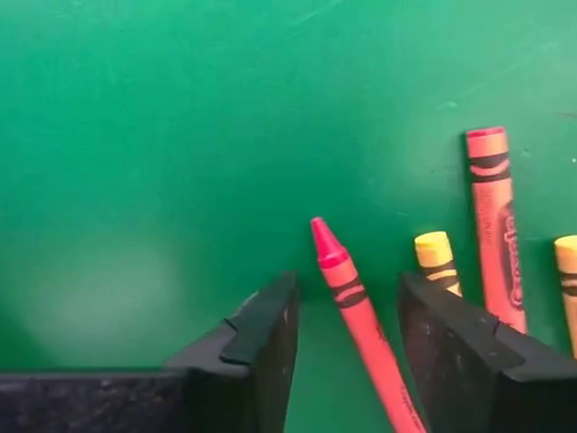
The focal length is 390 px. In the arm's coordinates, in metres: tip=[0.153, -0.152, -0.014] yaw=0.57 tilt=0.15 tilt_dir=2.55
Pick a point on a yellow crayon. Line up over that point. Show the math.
Yellow crayon: at (573, 247)
Where the gripper would land: (350, 287)
Gap right in the picture ≈ 0.055 m
Gap up in the picture ≈ 0.015 m
Picture right, in the arm's axes = (cos(yaw), sin(yaw)) = (cos(0.57), sin(0.57)) = (0.842, 0.540)
Picture up, in the arm's axes = (-sin(yaw), cos(yaw)) = (-0.540, 0.842)
Move = gap right × picture right + gap up × picture up = 0.055 × (0.842, 0.540) + 0.015 × (-0.540, 0.842) = (0.038, 0.042) m
Target = tip + move = (0.153, -0.152) + (0.038, 0.042) = (0.191, -0.110) m
Length of the move = √(0.038² + 0.042²) = 0.057 m
Lined up before moving (within 0.02 m)? 0.057 ≥ 0.02, so no
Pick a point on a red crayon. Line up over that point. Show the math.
Red crayon: at (486, 140)
Where the gripper would land: (350, 287)
Gap right in the picture ≈ 0.031 m
Gap up in the picture ≈ 0.041 m
Picture right, in the arm's axes = (cos(yaw), sin(yaw)) = (cos(0.57), sin(0.57)) = (0.842, 0.540)
Picture up, in the arm's axes = (-sin(yaw), cos(yaw)) = (-0.540, 0.842)
Move = gap right × picture right + gap up × picture up = 0.031 × (0.842, 0.540) + 0.041 × (-0.540, 0.842) = (0.004, 0.051) m
Target = tip + move = (0.153, -0.152) + (0.004, 0.051) = (0.157, -0.101) m
Length of the move = √(0.004² + 0.051²) = 0.051 m
Lined up before moving (within 0.02 m)? 0.051 ≥ 0.02, so no
